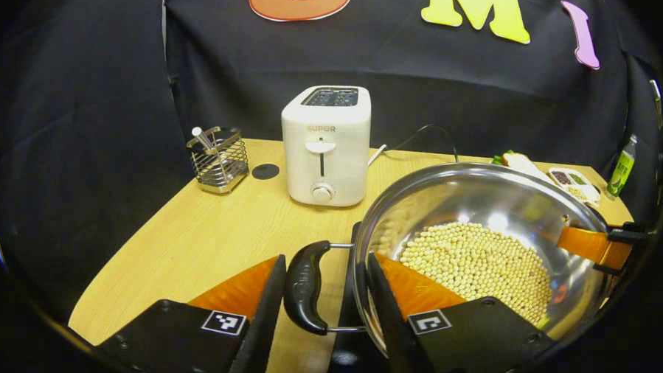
what is distance of the steel pot near (496, 200) to the camera
A. 0.238 m
B. 0.397 m
A. 0.238 m
please estimate depth for the white toaster near (326, 144)
A. 0.273 m
B. 0.081 m
C. 0.044 m
D. 0.149 m
A. 0.273 m
camera to the spot at pixel (389, 295) distance pls
A. 0.101 m
B. 0.175 m
A. 0.101 m
Give me the depth of the spot at pixel (499, 17).
A. 0.162 m
B. 0.337 m
C. 0.078 m
D. 0.698 m
B. 0.337 m
How far does the camera sit from the spot at pixel (200, 218)?
A. 0.439 m
B. 0.303 m
B. 0.303 m
